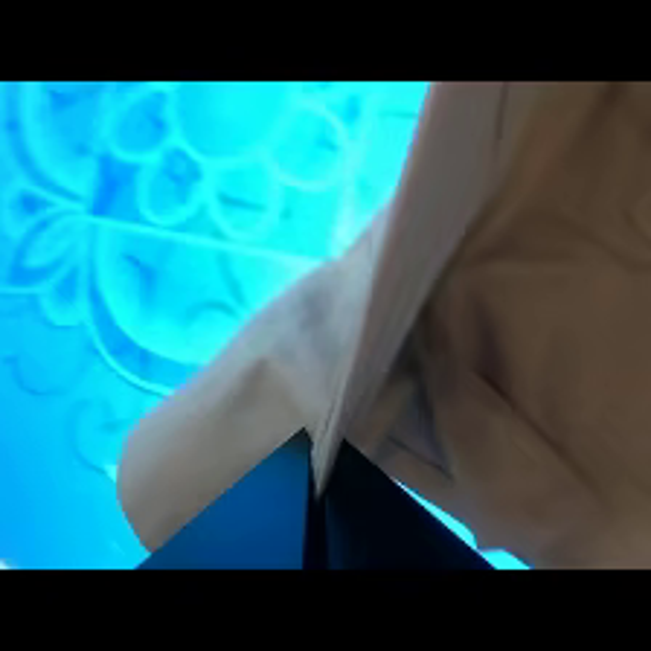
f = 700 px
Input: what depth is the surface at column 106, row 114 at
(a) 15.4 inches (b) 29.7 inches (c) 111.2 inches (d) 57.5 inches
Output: a
